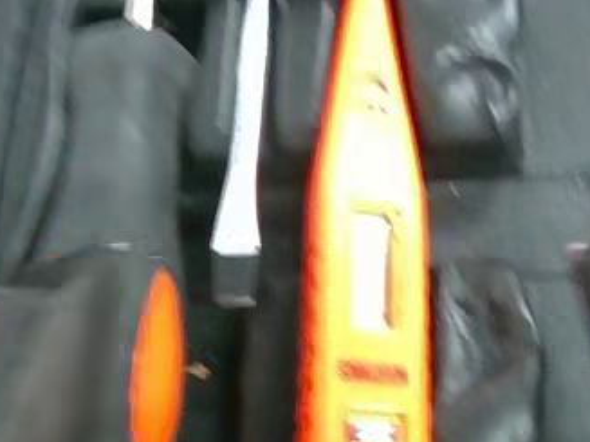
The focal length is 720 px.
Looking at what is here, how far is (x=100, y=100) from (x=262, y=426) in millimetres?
57

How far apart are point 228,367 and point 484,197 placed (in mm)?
50

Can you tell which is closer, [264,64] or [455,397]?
[455,397]

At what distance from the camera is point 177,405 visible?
10.3 centimetres

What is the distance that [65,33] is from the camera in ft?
0.408

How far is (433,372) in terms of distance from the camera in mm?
98

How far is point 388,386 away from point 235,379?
0.091 feet

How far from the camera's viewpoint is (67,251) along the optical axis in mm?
105

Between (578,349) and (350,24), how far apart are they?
6.3 cm

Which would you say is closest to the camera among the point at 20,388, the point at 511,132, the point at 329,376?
the point at 20,388

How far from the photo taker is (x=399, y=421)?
0.296 feet

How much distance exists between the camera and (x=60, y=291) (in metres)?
0.079

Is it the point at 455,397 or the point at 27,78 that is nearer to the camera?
the point at 455,397

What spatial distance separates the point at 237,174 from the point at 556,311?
5.4 cm

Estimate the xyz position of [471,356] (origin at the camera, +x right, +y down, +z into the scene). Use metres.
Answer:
(0.024, 0.019, 0.099)

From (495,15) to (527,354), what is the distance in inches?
2.07

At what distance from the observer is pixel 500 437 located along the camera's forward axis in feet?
0.303

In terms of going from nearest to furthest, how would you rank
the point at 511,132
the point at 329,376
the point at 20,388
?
the point at 20,388 < the point at 329,376 < the point at 511,132

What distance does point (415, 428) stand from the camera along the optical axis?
3.55 inches

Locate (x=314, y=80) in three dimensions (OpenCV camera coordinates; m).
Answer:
(0.003, -0.023, 0.116)

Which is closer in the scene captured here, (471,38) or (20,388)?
(20,388)

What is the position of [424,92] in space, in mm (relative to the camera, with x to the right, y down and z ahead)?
(20, -20, 114)

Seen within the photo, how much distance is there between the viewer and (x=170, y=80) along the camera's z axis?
0.383ft
